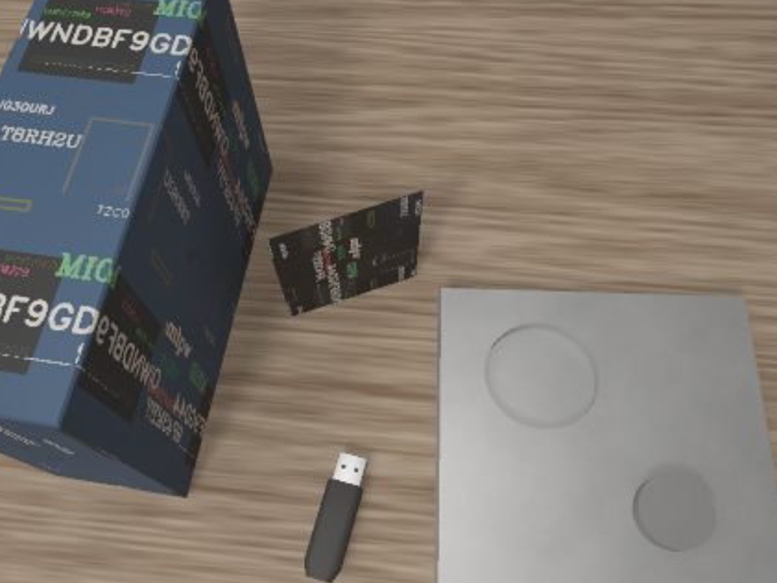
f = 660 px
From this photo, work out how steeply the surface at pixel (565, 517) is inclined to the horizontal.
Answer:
0°
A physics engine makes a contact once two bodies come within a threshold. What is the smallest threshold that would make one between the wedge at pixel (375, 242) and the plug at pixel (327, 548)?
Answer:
7.0 cm
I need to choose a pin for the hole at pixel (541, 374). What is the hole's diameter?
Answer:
4.7 cm
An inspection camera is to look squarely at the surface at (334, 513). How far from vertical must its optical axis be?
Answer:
1°
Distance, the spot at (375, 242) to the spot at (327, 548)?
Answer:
12.5 cm
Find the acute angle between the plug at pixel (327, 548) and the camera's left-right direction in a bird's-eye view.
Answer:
75°
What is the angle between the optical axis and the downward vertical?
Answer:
27°
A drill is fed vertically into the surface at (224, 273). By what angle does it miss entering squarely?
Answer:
90°
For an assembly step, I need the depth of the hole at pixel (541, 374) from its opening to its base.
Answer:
0.6 cm
